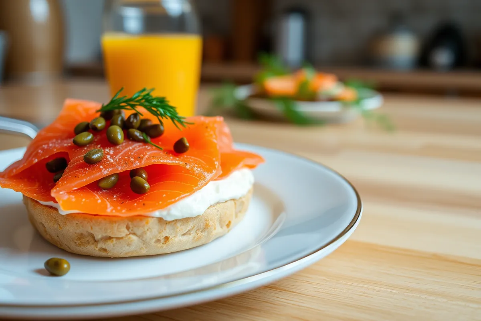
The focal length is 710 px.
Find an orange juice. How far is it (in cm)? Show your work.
Pixel: (154, 66)
Opposite edges: (103, 50), (199, 78)
Size in pixels = √((199 - 103)² + (78 - 50)²) = 100 px
Real size ≈ 7.4 cm
Distance = focal length · real size / size in pixels = 710 · 7.4 / 100 = 52.5 cm
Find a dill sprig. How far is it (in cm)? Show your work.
Pixel: (147, 104)
Opposite edges: (102, 104), (191, 122)
Size in pixels = √((191 - 102)² + (122 - 104)²) = 91 px
Real size ≈ 4.4 cm
Distance = focal length · real size / size in pixels = 710 · 4.4 / 91 = 34.3 cm
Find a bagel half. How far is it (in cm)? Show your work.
Pixel: (133, 229)
Opposite edges: (39, 231), (243, 216)
Size in pixels = √((243 - 39)² + (231 - 216)²) = 205 px
Real size ≈ 9.1 cm
Distance = focal length · real size / size in pixels = 710 · 9.1 / 205 = 31.5 cm
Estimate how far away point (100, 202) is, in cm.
31.4
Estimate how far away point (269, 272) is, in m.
0.29
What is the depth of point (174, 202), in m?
0.32
